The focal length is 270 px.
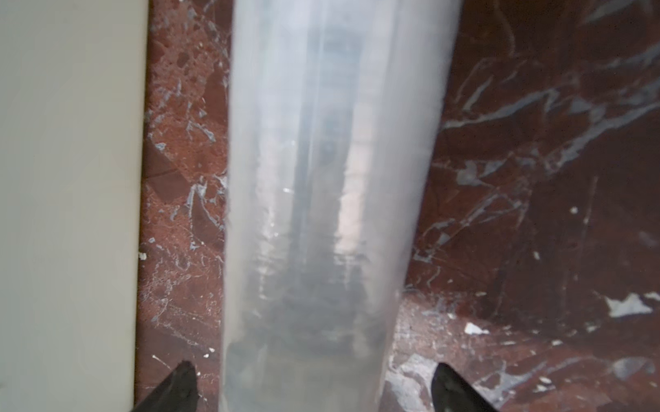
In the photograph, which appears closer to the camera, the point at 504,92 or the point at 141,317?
the point at 504,92

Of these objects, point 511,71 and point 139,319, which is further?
point 139,319

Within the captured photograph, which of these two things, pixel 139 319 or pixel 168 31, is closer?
pixel 168 31

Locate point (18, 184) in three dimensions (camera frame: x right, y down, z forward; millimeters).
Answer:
(-114, -7, 92)

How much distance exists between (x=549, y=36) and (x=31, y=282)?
0.683 feet

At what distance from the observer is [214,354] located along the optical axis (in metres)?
0.150

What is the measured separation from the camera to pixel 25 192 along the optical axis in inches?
3.72

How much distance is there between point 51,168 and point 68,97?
2.7 centimetres

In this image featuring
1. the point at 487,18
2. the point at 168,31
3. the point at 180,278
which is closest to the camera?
the point at 487,18

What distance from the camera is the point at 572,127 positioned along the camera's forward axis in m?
0.100

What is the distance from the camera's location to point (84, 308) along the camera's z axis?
125 mm

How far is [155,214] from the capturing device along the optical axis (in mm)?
143

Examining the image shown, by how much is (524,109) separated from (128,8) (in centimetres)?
16.3

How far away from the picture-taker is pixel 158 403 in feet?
0.242

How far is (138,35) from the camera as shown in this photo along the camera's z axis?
4.82 inches

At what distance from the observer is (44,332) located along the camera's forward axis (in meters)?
0.109

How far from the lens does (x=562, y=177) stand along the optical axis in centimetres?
10.3

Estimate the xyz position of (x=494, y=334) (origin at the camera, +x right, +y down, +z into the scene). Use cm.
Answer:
(6.7, 5.0, 11.6)

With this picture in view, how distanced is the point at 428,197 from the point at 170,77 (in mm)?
128

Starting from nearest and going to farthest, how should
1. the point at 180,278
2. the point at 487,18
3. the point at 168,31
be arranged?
the point at 487,18, the point at 168,31, the point at 180,278

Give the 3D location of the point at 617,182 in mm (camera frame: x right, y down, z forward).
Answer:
(96, -7, 100)

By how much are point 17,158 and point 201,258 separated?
7.8 centimetres

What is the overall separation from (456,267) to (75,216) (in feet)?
0.540
